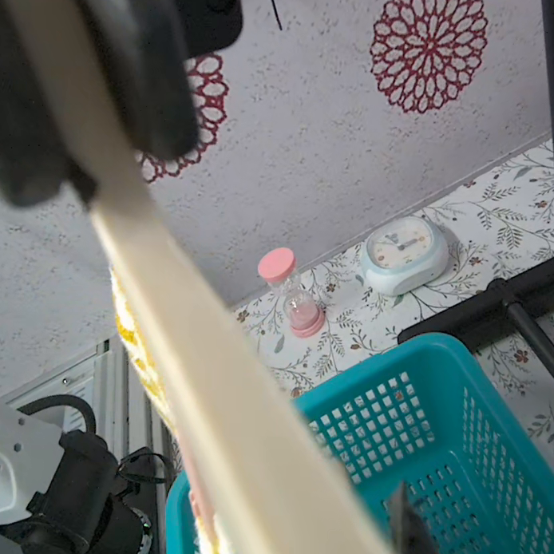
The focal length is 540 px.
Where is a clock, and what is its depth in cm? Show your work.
Location: (405, 253)
Endpoints: (362, 275), (443, 235)
Size in pixels = √((443 − 362)² + (275 − 235)²) = 90 px
Physical size ≈ 10.8 cm
Depth = focal length × physical size / size in pixels = 540 × 10.8 / 90 = 64.8 cm
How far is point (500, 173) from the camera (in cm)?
73.9
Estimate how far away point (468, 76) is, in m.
0.749
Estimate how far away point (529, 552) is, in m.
0.385
